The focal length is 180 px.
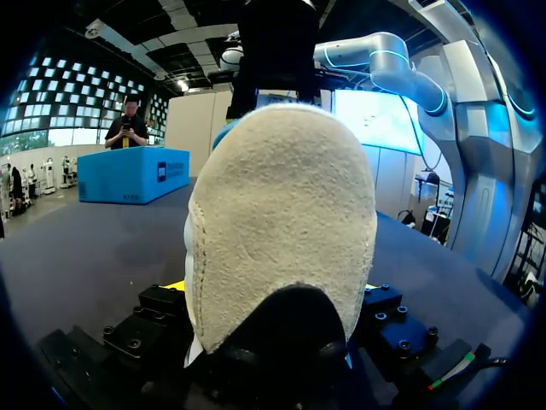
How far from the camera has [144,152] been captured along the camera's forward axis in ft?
1.079

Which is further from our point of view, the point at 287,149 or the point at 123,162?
the point at 123,162

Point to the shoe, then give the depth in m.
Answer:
(281, 213), 0.052 m

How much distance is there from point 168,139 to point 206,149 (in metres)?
0.708

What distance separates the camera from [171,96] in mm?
4212

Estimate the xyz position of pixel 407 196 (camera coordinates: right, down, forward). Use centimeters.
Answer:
(215.5, -19.5, 226.6)

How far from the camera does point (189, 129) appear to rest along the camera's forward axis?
225.3 cm

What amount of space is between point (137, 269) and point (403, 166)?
9.466 feet

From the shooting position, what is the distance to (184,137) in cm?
228.3

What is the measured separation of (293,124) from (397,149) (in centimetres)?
202.3

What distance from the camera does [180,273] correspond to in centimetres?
15.2

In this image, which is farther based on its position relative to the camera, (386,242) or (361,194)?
(386,242)

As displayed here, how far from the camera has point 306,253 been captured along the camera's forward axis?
0.051 m

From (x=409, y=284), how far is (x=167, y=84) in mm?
6415

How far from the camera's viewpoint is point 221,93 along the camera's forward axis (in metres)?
2.108

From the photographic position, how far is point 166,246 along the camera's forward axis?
0.199 metres

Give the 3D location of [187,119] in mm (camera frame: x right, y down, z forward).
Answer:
(-1239, -1325, 2213)

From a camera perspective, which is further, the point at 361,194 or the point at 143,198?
the point at 143,198
